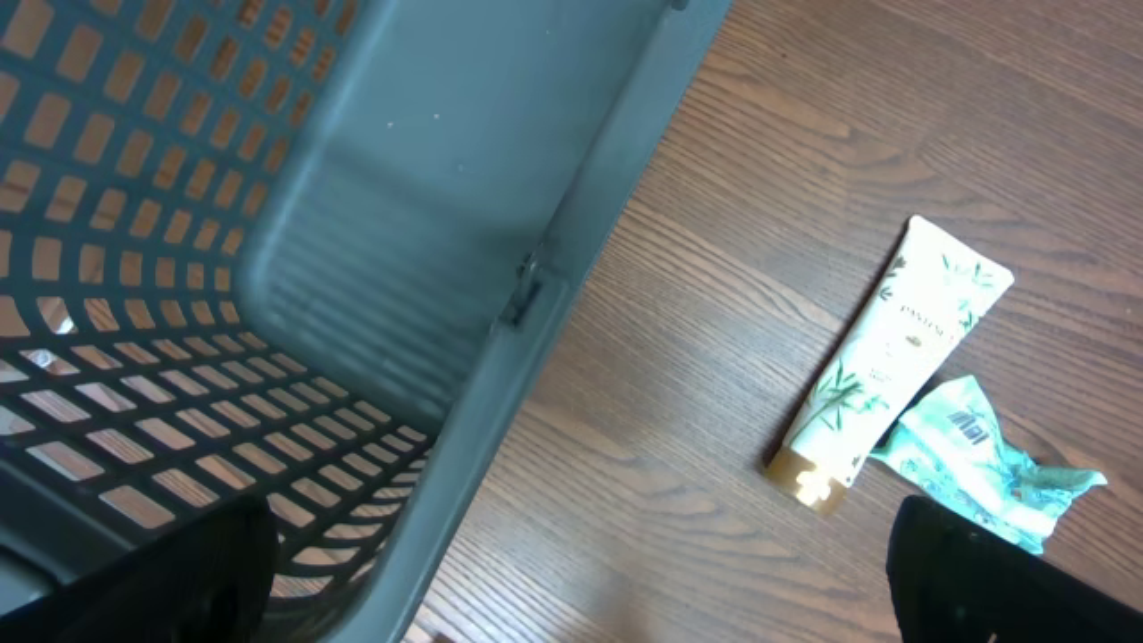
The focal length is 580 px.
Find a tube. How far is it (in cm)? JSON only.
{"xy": [942, 284], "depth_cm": 39.0}
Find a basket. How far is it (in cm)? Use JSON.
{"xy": [318, 179], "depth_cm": 46.3}
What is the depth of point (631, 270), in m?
0.434
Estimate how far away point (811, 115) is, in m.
0.422
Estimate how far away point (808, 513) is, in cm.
41.4
